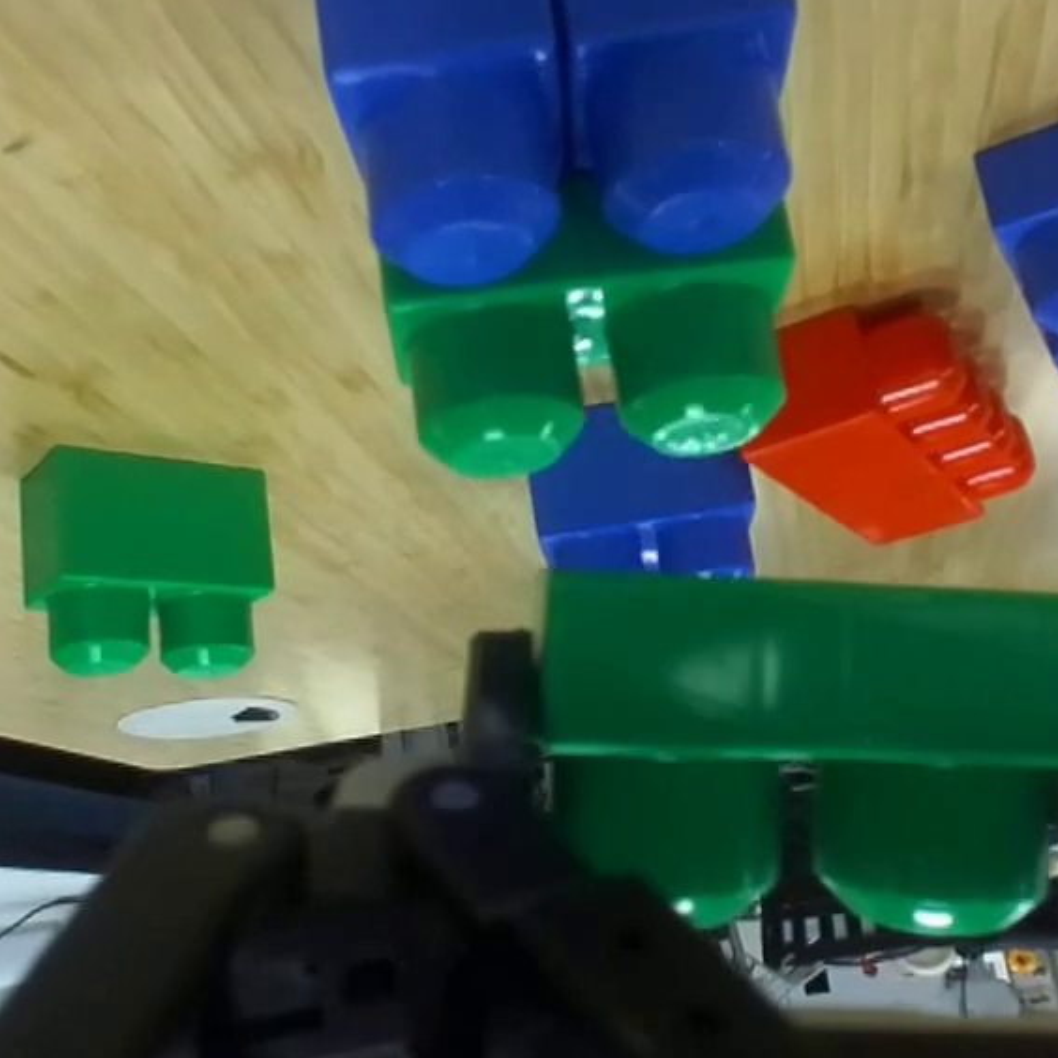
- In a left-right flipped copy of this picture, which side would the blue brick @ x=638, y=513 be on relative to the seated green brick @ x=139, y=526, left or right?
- left
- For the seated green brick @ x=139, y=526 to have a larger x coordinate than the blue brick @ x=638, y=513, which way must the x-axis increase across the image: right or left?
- left
